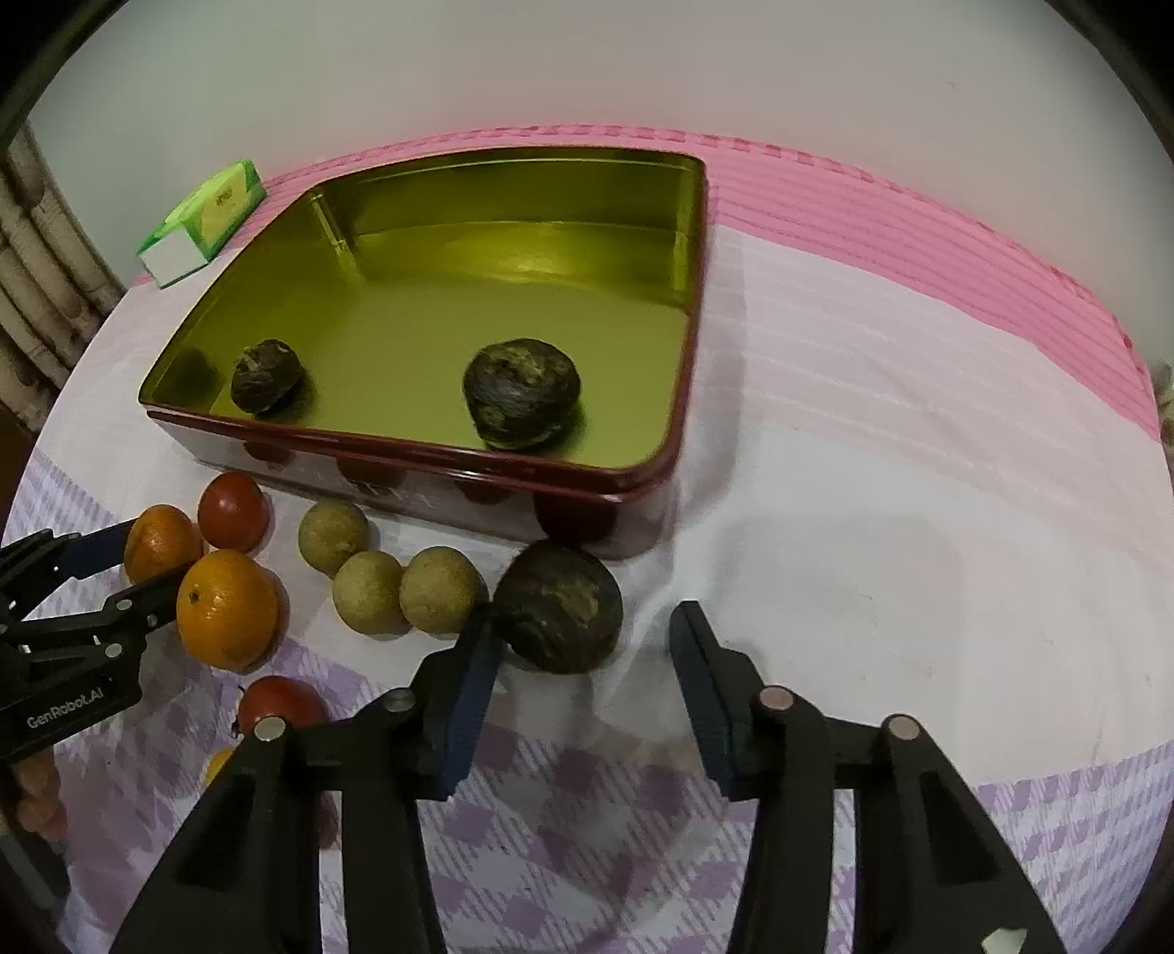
### Suppose the frame gets spun around a half turn. Would the red tomato located at (x=283, y=697) then be to the right or left of the dark round fruit located at (x=519, y=385)?
right

### Counting pixel rows from the top of the image, which of the dark round fruit located at (x=519, y=385) or the red tomato located at (x=283, y=697) has the higher row index?
the red tomato

### Would moving the red tomato located at (x=283, y=697) rightward in the camera view bring it horizontally closer to the dark round fruit located at (x=519, y=385)?
yes

### If the image is split into two equal columns numbered 0 and 1 from the left, which holds the cloth located at (x=923, y=511), column 0 or column 1?
column 1

